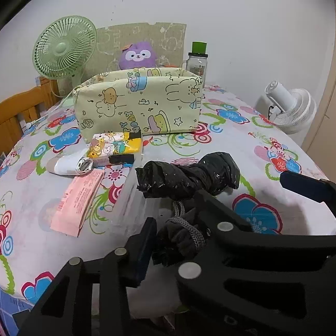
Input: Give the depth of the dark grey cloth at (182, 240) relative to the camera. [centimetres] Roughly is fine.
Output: Roughly 10 cm
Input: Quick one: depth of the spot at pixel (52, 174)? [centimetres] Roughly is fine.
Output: Roughly 20 cm
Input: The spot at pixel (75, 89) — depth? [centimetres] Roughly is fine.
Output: Roughly 18 cm
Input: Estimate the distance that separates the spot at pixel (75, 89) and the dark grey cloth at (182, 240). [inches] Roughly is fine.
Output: Roughly 9 in
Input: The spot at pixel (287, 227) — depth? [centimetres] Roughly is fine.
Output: Roughly 13 cm
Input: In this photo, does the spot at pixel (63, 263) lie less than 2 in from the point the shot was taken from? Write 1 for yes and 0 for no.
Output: 0
